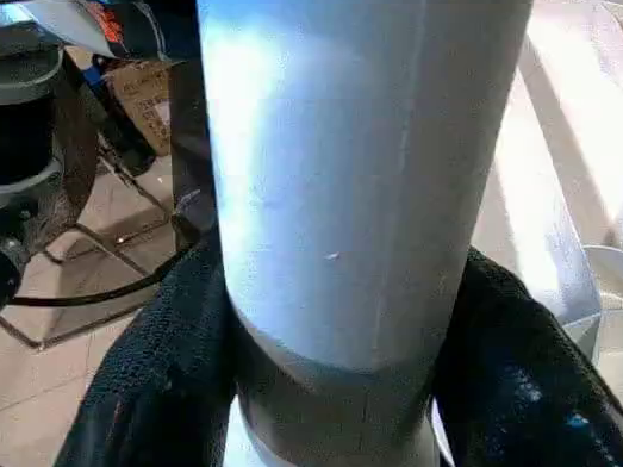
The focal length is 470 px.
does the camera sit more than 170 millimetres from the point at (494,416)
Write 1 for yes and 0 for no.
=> 0
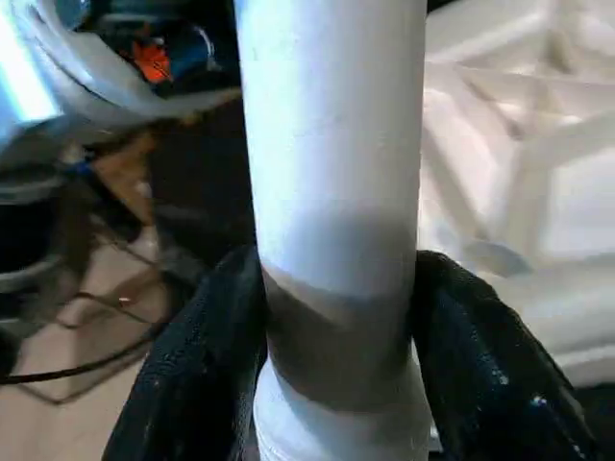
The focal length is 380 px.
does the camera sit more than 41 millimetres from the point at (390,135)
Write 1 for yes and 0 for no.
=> 1
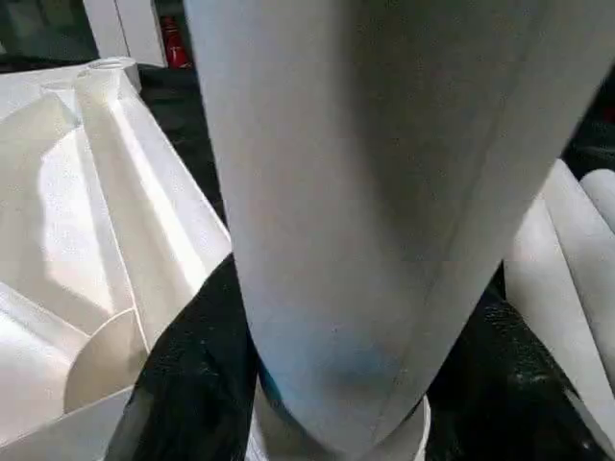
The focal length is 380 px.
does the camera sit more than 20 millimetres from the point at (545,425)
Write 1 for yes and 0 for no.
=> 1
